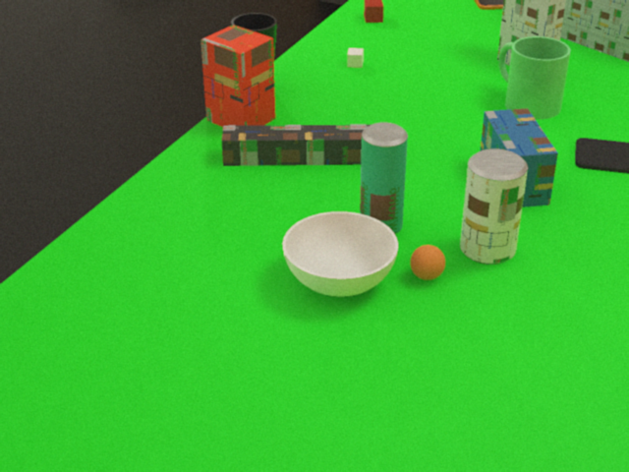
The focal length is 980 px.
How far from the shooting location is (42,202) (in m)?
2.581

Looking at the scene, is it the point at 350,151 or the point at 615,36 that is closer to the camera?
the point at 350,151

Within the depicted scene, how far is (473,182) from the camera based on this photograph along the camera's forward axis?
110.1 centimetres

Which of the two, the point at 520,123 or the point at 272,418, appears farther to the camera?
the point at 520,123

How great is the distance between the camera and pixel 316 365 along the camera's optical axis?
1.010 metres

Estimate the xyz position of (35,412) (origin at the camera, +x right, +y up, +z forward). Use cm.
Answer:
(-27.1, -17.1, 95.7)

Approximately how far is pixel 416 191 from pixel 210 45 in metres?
0.352

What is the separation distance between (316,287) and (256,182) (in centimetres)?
27.7

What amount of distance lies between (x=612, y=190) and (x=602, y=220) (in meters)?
0.077

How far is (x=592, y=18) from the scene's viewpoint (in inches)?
63.69

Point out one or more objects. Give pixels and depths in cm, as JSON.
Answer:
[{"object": "can", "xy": [492, 206], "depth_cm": 110.0}, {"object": "block", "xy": [355, 58], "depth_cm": 157.6}, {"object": "box", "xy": [292, 145], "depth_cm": 131.8}]

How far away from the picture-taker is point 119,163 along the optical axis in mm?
2740

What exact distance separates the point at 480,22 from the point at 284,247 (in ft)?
2.686

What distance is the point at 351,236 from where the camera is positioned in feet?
3.795

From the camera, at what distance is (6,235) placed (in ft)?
8.057

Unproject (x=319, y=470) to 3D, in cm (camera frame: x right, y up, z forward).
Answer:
(0.5, -21.3, 89.5)

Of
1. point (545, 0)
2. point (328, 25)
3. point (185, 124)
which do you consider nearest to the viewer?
point (545, 0)

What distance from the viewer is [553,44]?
1.449 meters
